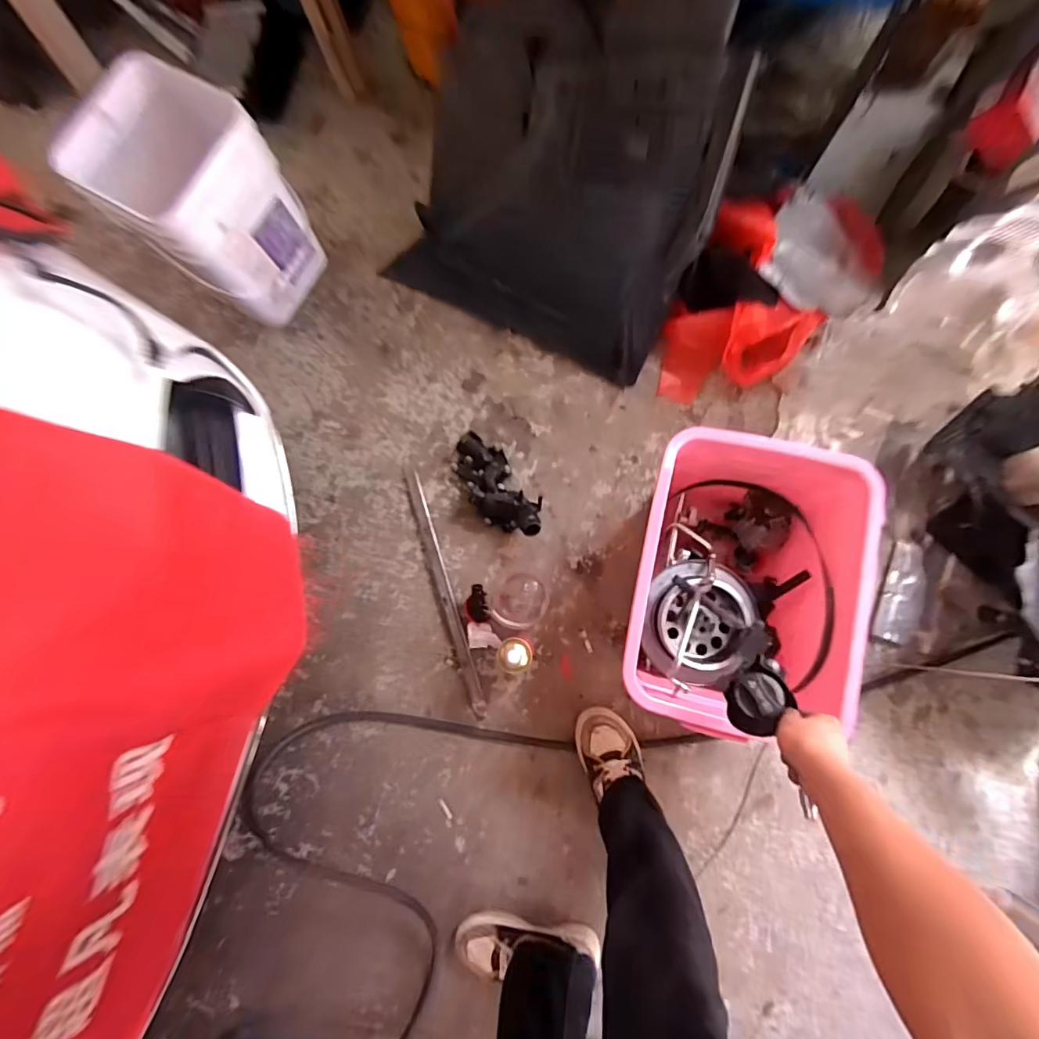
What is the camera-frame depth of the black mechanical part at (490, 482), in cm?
104.4
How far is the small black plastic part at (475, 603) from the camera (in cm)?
100.5
